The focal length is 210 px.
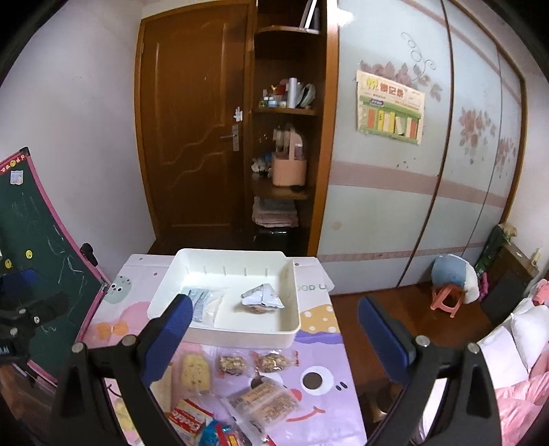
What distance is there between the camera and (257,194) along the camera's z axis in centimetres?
104.5

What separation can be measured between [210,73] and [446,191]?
1761 millimetres

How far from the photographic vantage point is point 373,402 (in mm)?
729

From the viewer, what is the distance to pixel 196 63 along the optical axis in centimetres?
102.0

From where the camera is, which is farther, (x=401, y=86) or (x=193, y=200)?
(x=193, y=200)

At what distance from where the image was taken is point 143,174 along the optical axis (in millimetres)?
1414

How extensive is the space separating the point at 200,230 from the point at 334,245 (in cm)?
116.4

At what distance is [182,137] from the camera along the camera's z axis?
1324mm

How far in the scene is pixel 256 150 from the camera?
4.648 ft

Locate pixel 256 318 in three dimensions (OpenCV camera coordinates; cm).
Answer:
(-4.5, 19.5, 47.1)

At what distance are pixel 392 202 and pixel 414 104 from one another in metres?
0.561

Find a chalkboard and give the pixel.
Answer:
[31,240]

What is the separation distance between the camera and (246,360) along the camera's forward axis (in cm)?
37.5

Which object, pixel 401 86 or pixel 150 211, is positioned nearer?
pixel 401 86

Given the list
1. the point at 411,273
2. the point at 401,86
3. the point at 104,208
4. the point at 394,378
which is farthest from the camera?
the point at 411,273

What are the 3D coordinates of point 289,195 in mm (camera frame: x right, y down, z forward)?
(70, -205, 1030)

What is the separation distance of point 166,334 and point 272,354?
355 millimetres

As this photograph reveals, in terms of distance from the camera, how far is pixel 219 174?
4.946ft

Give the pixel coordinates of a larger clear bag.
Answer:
(266, 403)
